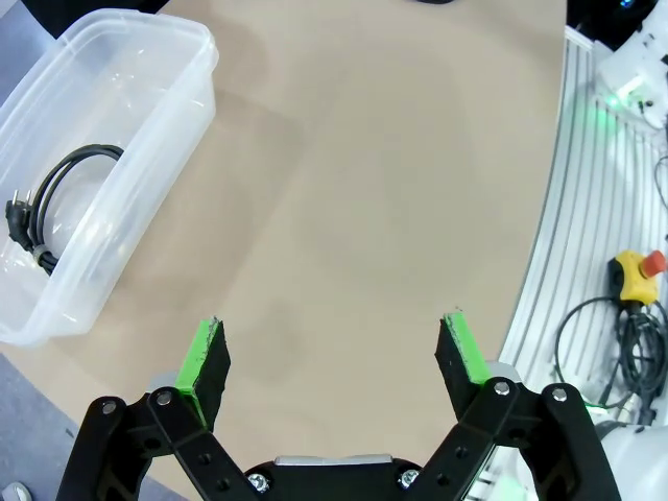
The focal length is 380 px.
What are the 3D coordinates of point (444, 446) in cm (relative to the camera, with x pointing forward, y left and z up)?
(7.7, -2.5, -4.3)

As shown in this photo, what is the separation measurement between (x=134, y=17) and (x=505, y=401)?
1.450ft

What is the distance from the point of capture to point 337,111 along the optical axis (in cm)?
40.6

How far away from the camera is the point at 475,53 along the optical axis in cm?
44.9

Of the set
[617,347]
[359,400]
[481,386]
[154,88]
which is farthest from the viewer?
[617,347]

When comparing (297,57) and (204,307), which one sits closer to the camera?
(204,307)

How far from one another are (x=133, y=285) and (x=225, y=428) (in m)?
0.167

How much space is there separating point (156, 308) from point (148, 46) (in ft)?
0.918

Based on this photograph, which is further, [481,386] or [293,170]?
[293,170]

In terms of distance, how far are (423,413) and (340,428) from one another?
7.9cm

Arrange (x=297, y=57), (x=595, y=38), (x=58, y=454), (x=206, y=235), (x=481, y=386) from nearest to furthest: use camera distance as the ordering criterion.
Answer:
(x=481, y=386)
(x=206, y=235)
(x=297, y=57)
(x=58, y=454)
(x=595, y=38)

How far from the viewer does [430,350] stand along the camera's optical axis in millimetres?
345

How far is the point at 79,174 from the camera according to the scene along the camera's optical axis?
0.360 metres

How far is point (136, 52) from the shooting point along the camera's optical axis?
34.7 cm

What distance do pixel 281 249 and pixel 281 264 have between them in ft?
0.048

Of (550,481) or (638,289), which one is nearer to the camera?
(550,481)

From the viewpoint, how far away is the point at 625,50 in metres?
0.561

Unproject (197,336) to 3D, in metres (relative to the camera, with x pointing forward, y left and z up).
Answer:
(0.127, 0.049, -0.029)

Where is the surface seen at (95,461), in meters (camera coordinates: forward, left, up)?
(0.070, 0.059, -0.051)

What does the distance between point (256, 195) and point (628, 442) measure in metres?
0.482

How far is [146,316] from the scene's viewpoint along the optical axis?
33.6cm

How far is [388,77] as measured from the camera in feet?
1.391

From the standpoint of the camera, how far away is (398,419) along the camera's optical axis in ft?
1.071
